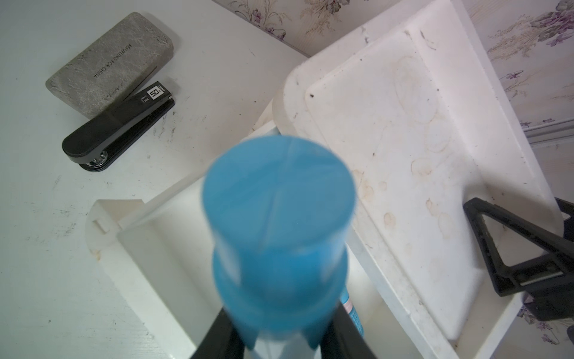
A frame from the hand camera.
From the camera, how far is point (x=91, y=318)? ~264 mm
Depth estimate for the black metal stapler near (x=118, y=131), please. ~262 mm
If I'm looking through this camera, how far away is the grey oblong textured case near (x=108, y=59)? ~278 mm
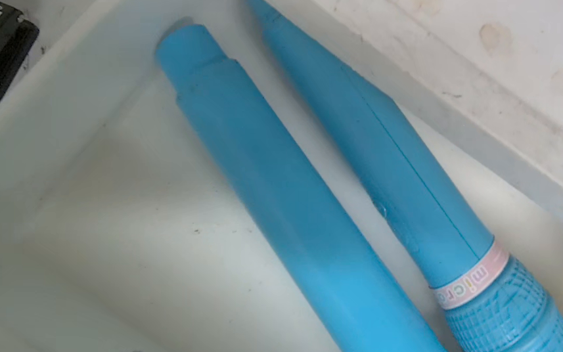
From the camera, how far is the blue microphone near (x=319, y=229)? ~176 mm
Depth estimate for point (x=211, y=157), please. ~188 mm
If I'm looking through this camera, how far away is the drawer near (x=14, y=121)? ~146 mm
